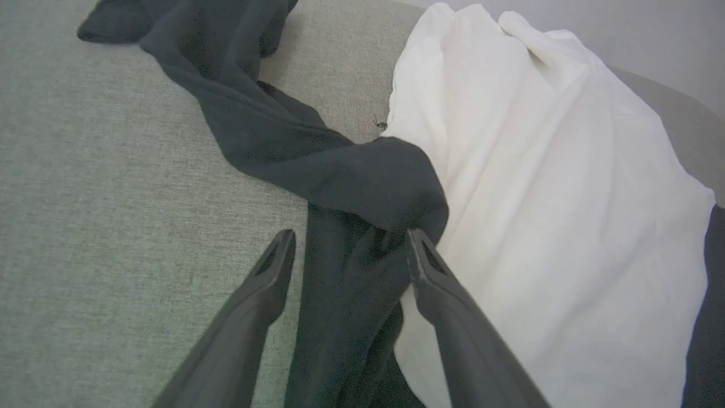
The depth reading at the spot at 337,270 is 12.2 centimeters.
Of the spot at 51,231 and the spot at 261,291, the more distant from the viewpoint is the spot at 51,231.
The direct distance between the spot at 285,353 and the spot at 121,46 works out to 21.0 centimeters.
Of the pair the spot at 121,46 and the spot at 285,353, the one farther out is the spot at 121,46.
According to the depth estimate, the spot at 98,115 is 14.1 centimeters from the camera.
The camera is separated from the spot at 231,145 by 12.9 centimeters.
